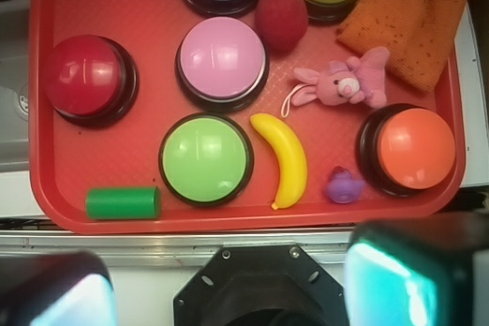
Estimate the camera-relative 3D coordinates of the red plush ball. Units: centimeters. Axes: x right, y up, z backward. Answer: (4.3, 12.4, -26.4)
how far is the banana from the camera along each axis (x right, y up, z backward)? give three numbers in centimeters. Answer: (4.7, 0.4, -27.7)
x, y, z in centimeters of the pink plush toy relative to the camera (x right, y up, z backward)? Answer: (9.9, 6.6, -26.3)
